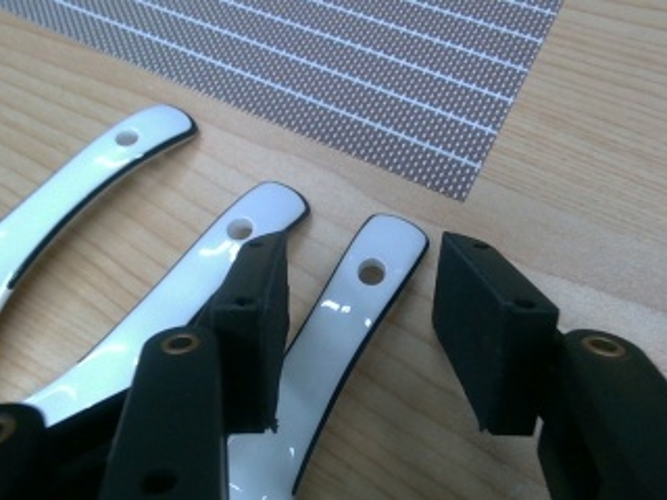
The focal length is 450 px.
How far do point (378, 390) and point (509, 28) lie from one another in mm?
121

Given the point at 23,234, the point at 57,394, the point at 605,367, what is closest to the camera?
the point at 605,367

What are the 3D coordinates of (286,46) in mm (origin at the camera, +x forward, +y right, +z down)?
(151, -16, -68)

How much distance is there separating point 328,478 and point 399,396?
0.080 ft

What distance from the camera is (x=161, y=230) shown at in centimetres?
12.9

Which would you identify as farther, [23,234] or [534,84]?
[534,84]

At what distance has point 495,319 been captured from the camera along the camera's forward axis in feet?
0.237

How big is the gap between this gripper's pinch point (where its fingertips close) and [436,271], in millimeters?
23

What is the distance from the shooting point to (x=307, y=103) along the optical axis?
14.2 cm

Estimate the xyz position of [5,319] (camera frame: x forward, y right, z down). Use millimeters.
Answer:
(122, -91, 19)

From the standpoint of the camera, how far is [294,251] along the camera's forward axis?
0.406ft

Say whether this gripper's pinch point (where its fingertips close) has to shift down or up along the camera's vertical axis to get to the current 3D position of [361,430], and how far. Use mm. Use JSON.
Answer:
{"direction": "down", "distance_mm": 36}

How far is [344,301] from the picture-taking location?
0.106 m

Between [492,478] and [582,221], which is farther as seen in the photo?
[582,221]

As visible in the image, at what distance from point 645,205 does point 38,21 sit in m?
0.211

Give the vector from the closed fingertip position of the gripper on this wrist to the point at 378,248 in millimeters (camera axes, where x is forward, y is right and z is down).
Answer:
(1, 6, -7)

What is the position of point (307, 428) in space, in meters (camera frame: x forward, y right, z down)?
(0.096, -0.006, 0.038)

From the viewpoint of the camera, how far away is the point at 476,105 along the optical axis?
0.450 feet

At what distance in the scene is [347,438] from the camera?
0.345 ft

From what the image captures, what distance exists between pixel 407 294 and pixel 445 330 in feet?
0.050

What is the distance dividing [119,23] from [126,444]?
163 mm

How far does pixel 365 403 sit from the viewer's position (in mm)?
108

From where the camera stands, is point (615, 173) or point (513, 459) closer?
point (513, 459)

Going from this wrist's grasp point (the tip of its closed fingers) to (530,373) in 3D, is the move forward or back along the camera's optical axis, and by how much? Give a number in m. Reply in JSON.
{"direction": "back", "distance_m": 0.041}

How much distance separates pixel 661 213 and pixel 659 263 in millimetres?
14

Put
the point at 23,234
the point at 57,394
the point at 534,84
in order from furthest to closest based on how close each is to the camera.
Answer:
1. the point at 534,84
2. the point at 23,234
3. the point at 57,394

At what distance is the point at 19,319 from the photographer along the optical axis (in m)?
0.122
